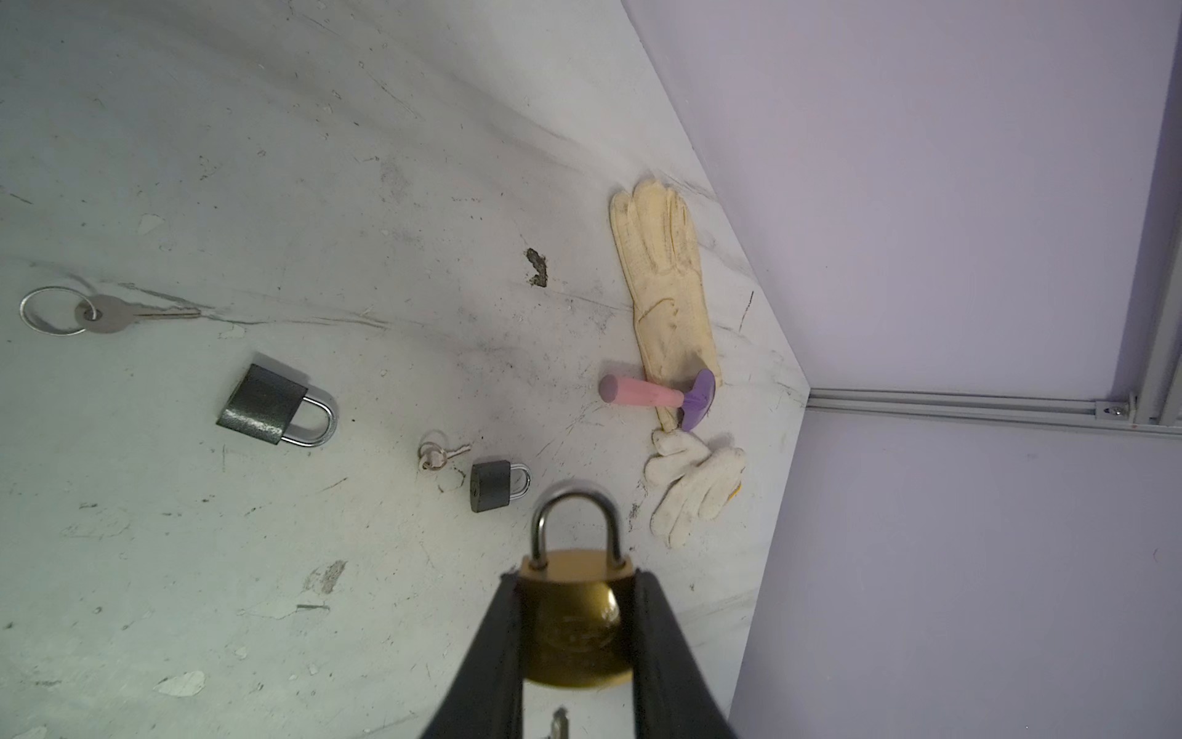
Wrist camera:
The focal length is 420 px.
Which word wrongly describes where the small dark padlock at pixel (495, 484) is relative to the ringed key at pixel (101, 311), left or right?
left

If paper is unrolled rightward across the image from beyond both, which of the brass padlock at pixel (575, 615) or the ringed key at pixel (101, 311) vanishes under it first?
the ringed key

If a robot cleared objects in order of distance from the camera, farthest first, would the small key at pixel (439, 454) be cleared before the ringed key at pixel (101, 311)?
yes

With depth measured from the camera, does `depth(the small dark padlock at pixel (495, 484)) > depth(the brass padlock at pixel (575, 615))` hold?
yes

